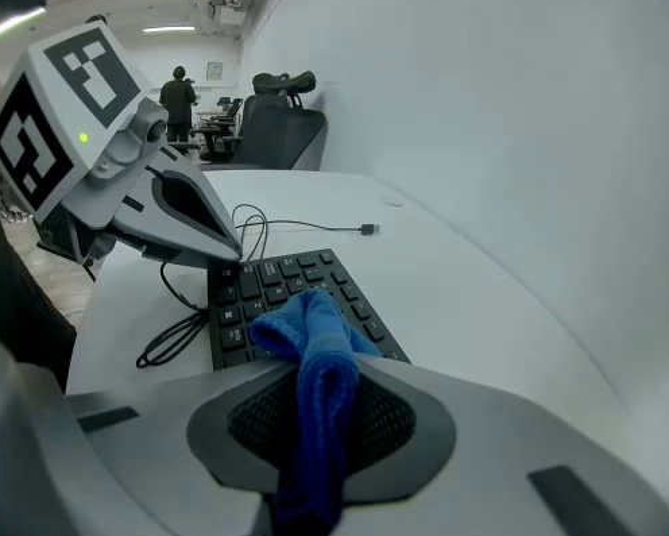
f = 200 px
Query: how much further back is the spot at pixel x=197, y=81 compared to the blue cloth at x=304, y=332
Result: 258.9 centimeters
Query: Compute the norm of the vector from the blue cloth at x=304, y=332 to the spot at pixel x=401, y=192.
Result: 54.0 centimeters
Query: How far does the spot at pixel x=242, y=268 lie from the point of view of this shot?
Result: 17.4 centimeters
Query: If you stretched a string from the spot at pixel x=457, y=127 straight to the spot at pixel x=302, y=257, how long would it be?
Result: 45.7 centimeters
